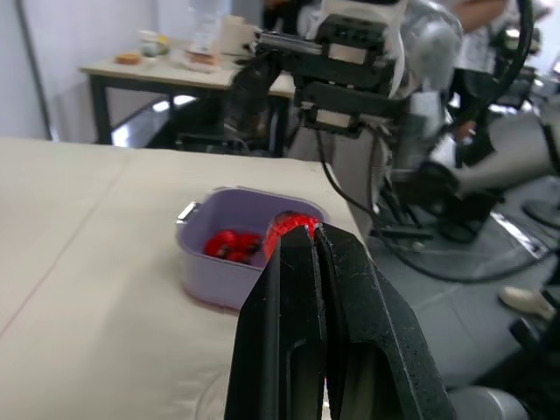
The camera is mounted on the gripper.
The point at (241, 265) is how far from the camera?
32.0 cm
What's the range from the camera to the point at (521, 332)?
61.0 cm
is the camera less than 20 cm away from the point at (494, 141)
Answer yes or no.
no
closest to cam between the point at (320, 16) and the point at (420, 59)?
the point at (320, 16)
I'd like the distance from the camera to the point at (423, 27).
28.0 cm
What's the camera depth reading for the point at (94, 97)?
116.9 cm
